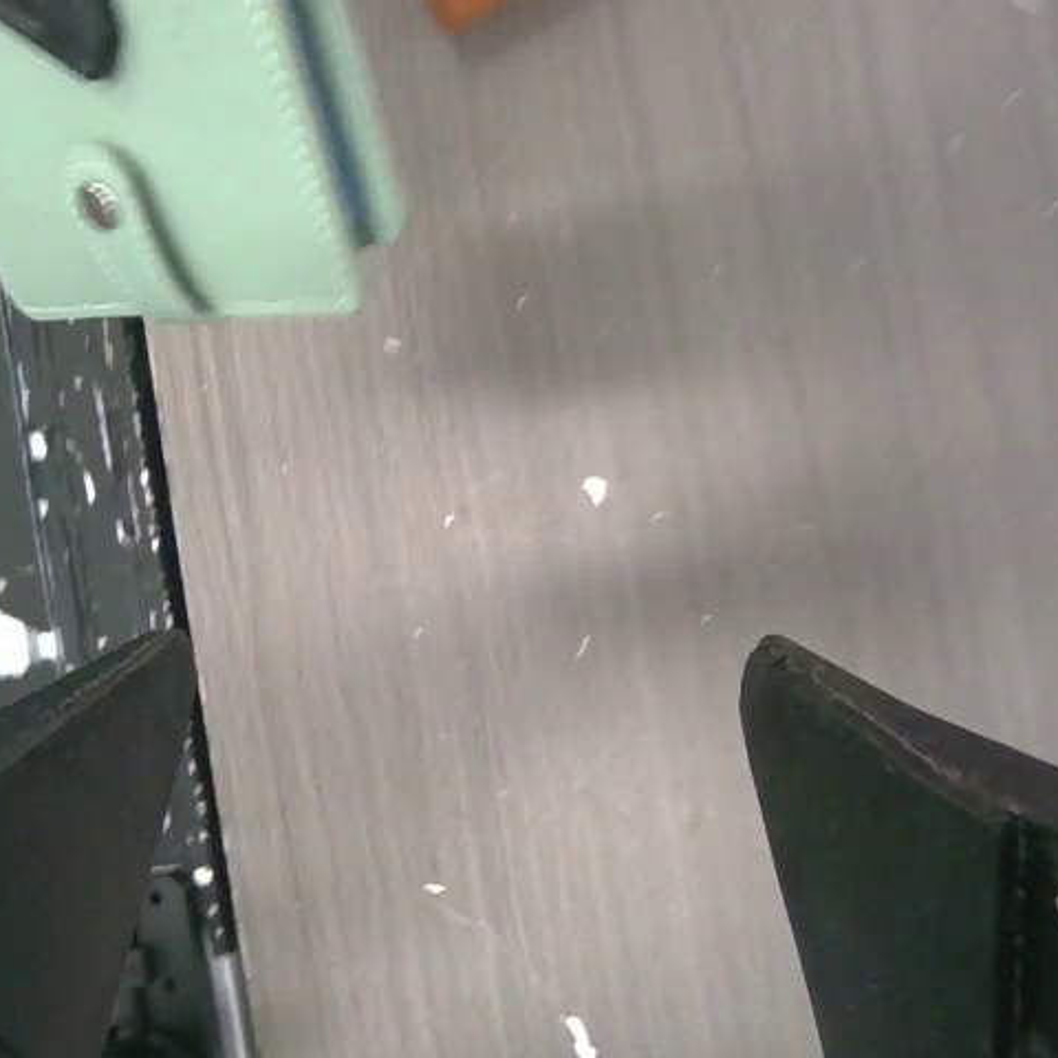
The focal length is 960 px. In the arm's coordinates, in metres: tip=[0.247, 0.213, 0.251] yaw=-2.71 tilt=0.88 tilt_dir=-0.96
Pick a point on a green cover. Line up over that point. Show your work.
Green cover: at (199, 137)
Going straight down, the gripper lands at: (597, 577)
Offset right in the image ~ -0.049 m
Offset up in the image ~ 0.089 m
Image right, in the arm's axes = (cos(yaw), sin(yaw)) = (cos(-2.71), sin(-2.71)) = (-0.908, -0.418)
Image up, in the arm's axes = (-sin(yaw), cos(yaw)) = (0.418, -0.908)
Move = offset right * image right + offset up * image up = -0.049 * (-0.908, -0.418) + 0.089 * (0.418, -0.908) = (0.082, -0.060) m
Goal = tip + move = (0.247, 0.213) + (0.082, -0.060) = (0.329, 0.153) m
Distance to move = sqrt(0.082**2 + (-0.060)**2) = 0.102 m
Already lined up (within 0.02 m)? 0.102 >= 0.02, so no
